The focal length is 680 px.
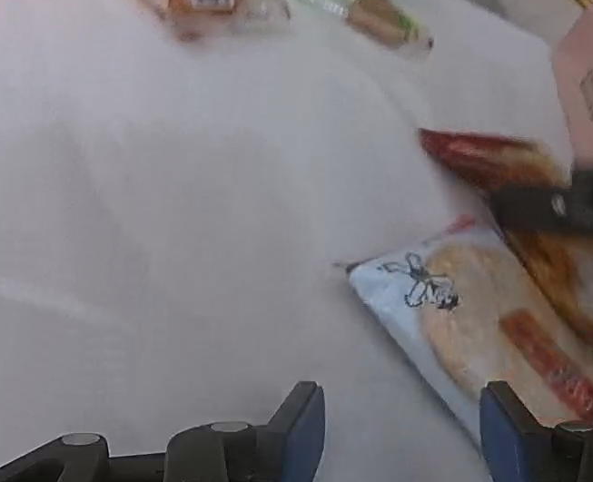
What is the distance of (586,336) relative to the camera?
23.5 centimetres

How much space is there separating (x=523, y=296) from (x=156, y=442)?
0.132 meters

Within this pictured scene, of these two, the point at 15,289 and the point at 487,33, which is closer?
the point at 15,289

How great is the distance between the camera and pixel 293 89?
0.274 m

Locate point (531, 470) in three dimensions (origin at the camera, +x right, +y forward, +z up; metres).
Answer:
(0.035, 0.096, -0.036)

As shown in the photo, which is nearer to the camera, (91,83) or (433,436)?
(433,436)

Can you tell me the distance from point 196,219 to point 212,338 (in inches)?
1.64

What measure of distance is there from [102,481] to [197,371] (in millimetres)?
82

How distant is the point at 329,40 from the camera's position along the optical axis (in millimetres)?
314

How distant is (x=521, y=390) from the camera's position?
18.4cm

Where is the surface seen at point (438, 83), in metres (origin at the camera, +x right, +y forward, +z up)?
(0.071, 0.336, 0.080)

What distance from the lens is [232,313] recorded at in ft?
0.614

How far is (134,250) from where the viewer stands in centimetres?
18.7

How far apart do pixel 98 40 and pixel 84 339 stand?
0.127 meters

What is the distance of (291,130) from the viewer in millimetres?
254

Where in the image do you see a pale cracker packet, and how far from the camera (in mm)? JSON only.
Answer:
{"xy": [489, 324], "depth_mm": 201}

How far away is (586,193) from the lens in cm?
19.6

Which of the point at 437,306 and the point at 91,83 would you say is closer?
the point at 437,306
